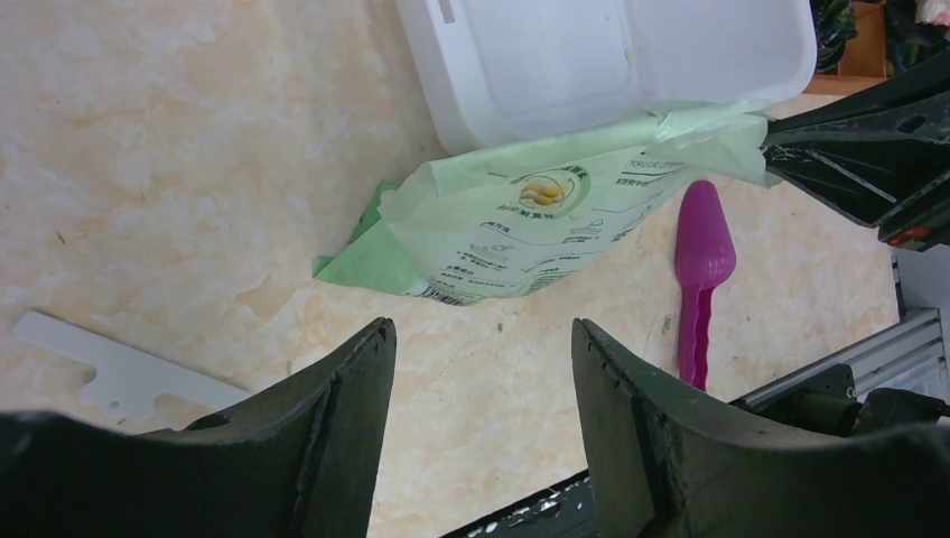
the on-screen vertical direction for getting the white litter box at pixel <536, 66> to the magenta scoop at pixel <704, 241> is down
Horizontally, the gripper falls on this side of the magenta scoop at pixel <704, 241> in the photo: left
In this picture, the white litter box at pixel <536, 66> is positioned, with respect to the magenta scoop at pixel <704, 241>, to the left.
